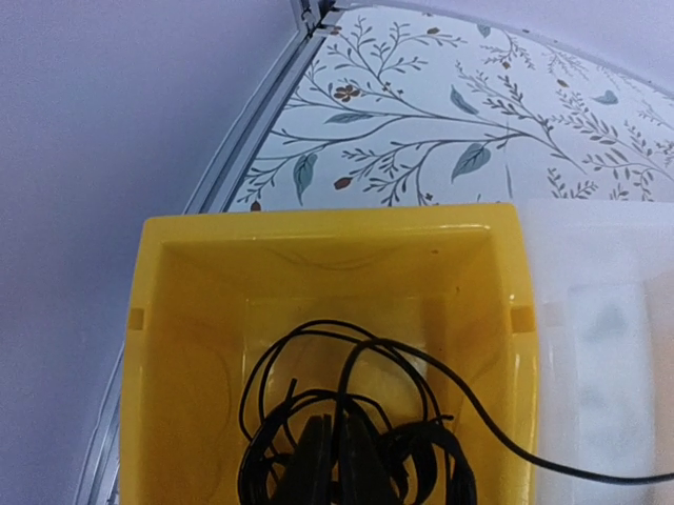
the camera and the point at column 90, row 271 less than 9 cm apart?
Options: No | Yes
No
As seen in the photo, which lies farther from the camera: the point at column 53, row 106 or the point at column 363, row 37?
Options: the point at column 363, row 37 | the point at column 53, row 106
the point at column 363, row 37
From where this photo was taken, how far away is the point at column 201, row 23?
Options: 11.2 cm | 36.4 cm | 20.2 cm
20.2 cm
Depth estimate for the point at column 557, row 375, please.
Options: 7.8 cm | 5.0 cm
7.8 cm
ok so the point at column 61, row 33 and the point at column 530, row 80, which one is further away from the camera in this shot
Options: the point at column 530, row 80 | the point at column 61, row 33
the point at column 530, row 80
